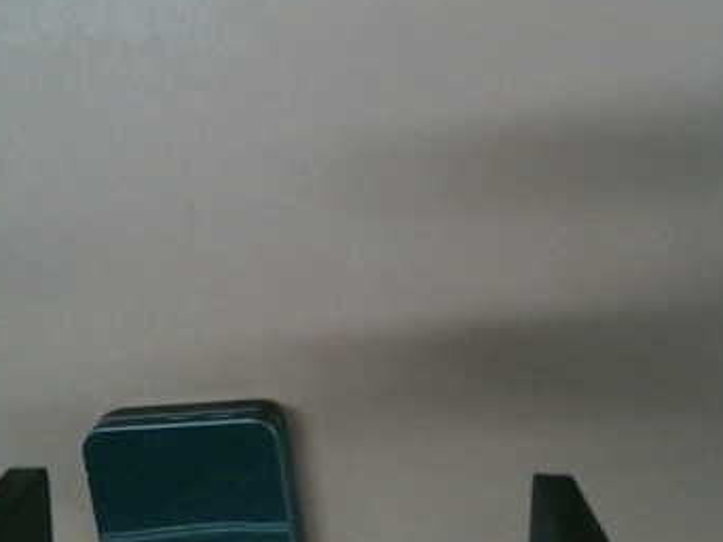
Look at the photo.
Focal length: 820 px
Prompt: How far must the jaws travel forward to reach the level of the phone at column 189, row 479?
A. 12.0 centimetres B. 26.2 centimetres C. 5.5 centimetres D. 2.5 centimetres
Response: A. 12.0 centimetres

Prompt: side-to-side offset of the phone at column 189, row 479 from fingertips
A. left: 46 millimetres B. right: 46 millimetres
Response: A. left: 46 millimetres

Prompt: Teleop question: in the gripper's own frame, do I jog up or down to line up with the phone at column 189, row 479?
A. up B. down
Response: B. down

